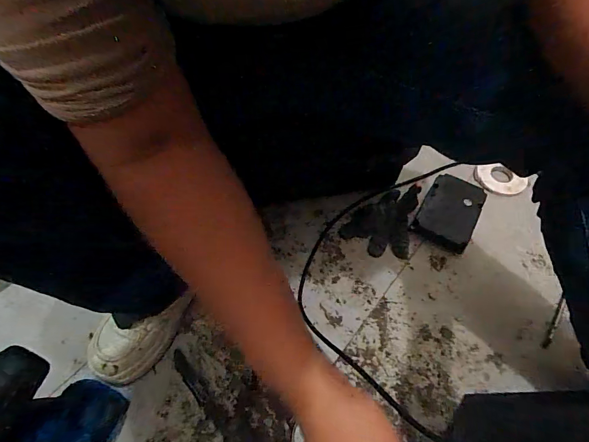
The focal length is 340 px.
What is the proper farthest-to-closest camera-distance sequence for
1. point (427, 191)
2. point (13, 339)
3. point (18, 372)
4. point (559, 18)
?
1. point (427, 191)
2. point (13, 339)
3. point (18, 372)
4. point (559, 18)

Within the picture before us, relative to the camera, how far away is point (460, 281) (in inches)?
21.98

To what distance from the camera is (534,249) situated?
1.951ft

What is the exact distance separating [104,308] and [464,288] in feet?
1.73

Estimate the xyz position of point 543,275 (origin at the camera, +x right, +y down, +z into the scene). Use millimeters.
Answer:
(421, 92, 565)

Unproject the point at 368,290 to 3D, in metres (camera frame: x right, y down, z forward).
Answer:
(0.122, 0.115, 0.552)

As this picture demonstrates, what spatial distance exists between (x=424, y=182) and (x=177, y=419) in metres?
0.58

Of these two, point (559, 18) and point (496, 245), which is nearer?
point (559, 18)

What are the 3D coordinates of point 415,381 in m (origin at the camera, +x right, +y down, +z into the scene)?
(0.172, 0.229, 0.477)

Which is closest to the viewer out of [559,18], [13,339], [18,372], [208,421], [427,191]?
[559,18]

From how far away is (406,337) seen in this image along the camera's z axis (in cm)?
51.2

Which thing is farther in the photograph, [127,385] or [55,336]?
[55,336]

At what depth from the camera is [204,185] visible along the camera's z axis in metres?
0.27

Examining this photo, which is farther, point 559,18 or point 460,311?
point 460,311

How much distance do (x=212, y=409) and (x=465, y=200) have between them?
0.55 meters

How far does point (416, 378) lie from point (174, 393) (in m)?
0.34

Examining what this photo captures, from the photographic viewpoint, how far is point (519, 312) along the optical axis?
53.4 cm

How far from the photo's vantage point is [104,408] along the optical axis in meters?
0.43

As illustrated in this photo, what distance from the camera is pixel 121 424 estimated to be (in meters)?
0.45

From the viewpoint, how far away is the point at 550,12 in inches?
8.99

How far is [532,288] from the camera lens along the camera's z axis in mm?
555

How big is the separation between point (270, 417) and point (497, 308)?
38.9 centimetres

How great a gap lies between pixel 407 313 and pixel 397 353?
0.07 metres
